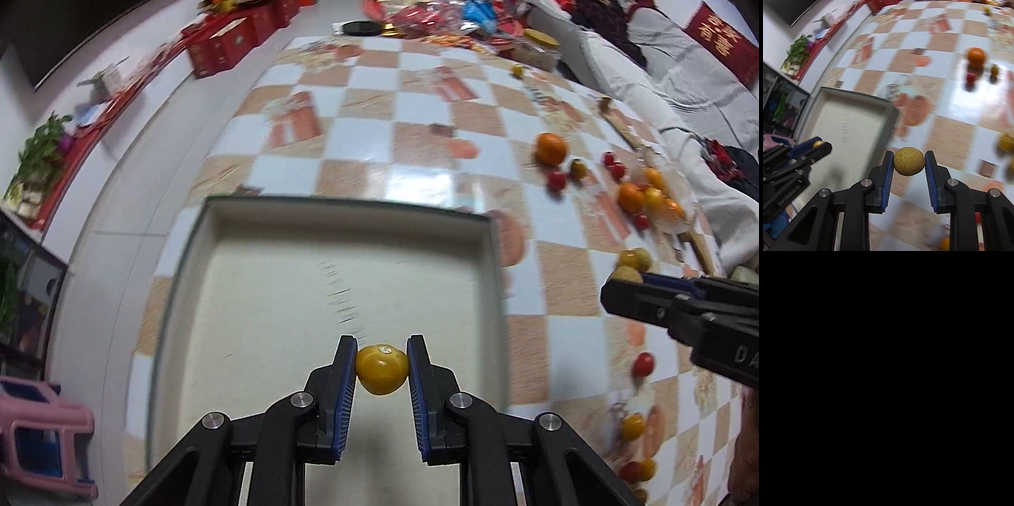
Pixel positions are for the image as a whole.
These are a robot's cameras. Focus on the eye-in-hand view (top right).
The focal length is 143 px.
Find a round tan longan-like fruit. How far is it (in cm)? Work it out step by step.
Location: (909, 161)
Opposite edges: (909, 146), (909, 176)
Size in the image = 176 - 146 = 30 px
Real size: about 2.5 cm
Distance from the camera = focal length * real size / size in the image = 143 * 2.5 / 30 = 11.9 cm
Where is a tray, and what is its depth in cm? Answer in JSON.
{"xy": [847, 121], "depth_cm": 25.5}
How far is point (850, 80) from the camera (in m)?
0.305
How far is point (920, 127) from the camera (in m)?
0.210
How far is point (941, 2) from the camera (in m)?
0.329
